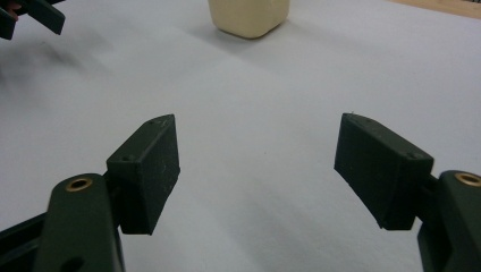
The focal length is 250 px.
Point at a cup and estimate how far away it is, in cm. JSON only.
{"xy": [250, 17], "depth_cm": 27.9}
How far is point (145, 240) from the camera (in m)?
0.157
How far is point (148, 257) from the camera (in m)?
0.150
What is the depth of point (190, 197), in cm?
17.4
